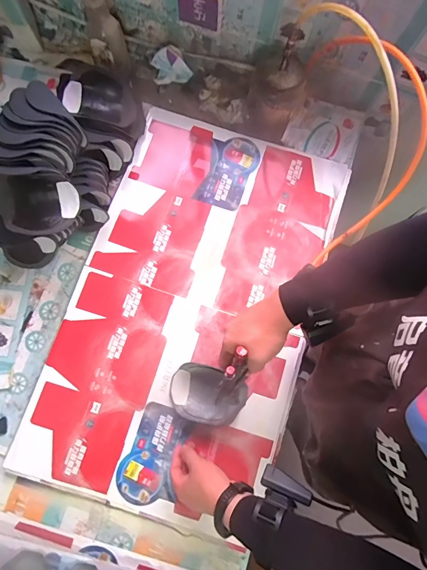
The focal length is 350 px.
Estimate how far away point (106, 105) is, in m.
0.69
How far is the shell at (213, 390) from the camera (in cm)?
64.8
